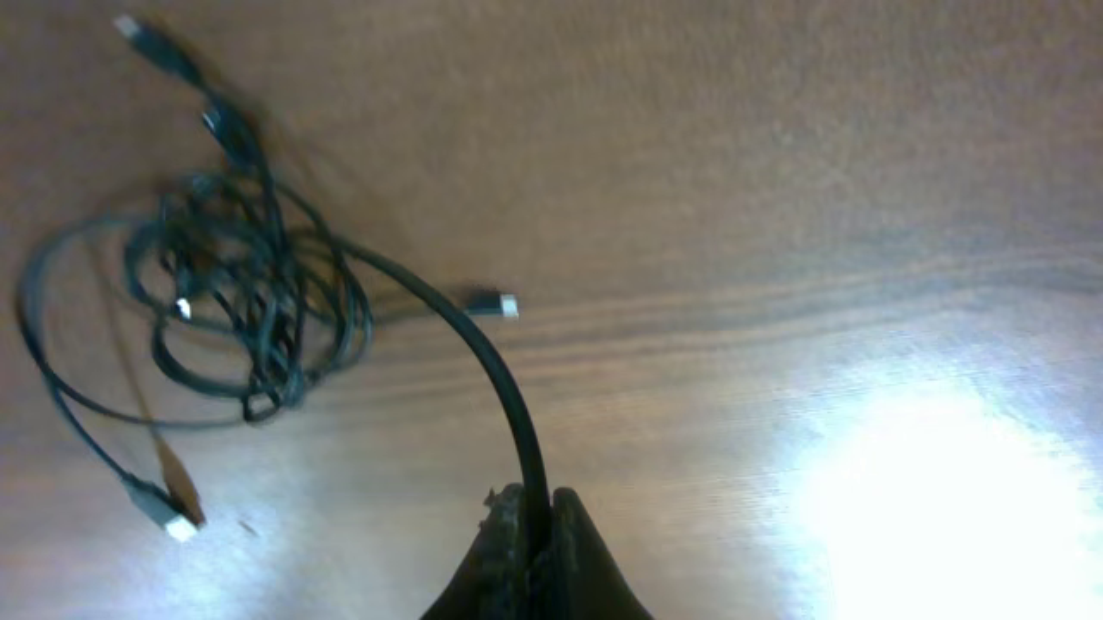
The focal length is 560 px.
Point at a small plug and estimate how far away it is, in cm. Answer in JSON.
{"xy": [155, 502], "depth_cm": 31.8}
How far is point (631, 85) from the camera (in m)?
0.24
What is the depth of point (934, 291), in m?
0.25
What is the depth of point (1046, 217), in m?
0.23
